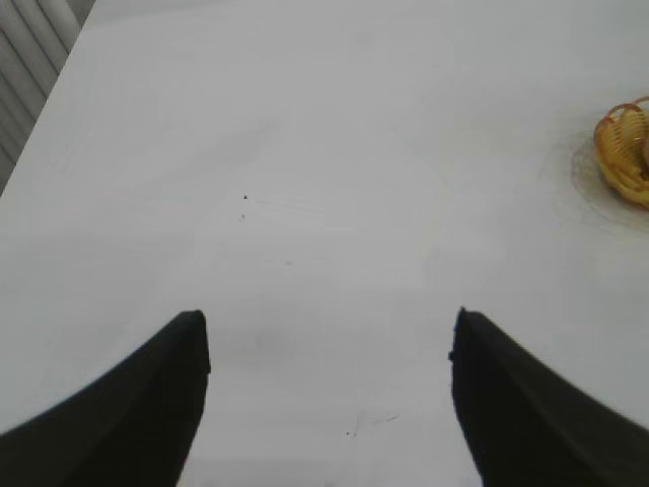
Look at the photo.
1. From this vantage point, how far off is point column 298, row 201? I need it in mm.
Depth: 425 mm.
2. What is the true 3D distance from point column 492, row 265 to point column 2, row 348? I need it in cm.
About 34.4 cm.
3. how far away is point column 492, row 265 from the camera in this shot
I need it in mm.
I'd say 388 mm.
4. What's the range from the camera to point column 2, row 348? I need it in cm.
The camera is 35.2 cm from point column 2, row 348.
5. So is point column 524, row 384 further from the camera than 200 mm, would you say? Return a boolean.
False
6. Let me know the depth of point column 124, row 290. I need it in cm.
I'd say 37.7 cm.
